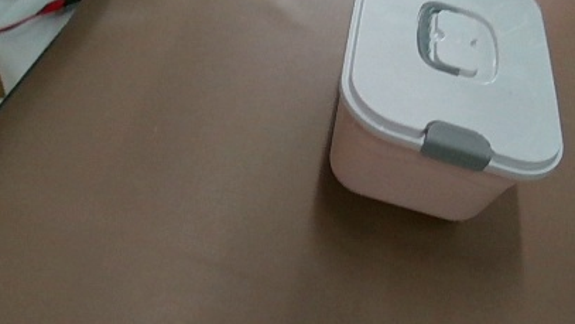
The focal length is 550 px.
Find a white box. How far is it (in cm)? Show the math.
Location: (447, 115)
Edge pixels: (343, 67), (557, 110)
Size in the image = √((557 - 343)² + (110 - 67)²) = 218 px
True size ≈ 23.0 cm
Distance from the camera = focal length · true size / size in the image = 550 · 23.0 / 218 = 58.0 cm
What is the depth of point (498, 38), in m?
0.625
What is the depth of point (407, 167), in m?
0.557
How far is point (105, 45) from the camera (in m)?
0.713
